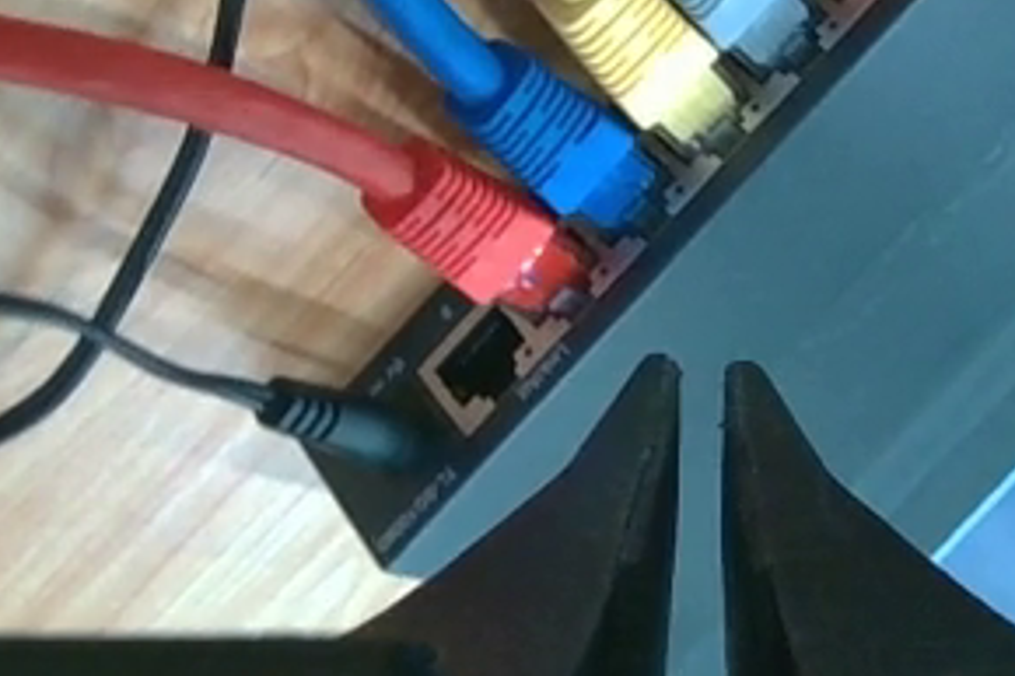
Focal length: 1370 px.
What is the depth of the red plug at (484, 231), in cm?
15.9
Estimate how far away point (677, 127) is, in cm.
17.4
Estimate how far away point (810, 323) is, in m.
0.212
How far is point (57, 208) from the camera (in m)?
0.144
